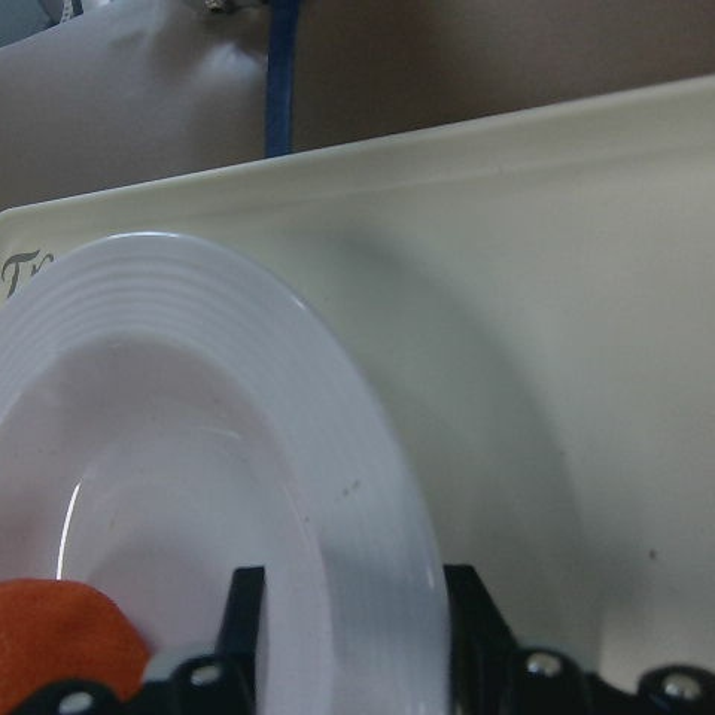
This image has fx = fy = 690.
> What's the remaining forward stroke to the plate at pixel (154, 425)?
6.6 cm
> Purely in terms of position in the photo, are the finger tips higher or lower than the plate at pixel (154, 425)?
lower
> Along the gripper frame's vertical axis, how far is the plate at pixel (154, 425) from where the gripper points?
up by 2.9 cm
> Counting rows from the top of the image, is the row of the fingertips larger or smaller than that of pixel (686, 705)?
smaller
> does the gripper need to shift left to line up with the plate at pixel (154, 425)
yes
